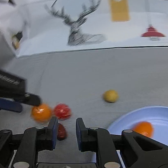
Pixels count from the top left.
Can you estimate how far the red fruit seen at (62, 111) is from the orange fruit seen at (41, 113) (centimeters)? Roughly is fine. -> 4 cm.
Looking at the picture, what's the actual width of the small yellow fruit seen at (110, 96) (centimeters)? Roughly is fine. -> 3 cm.
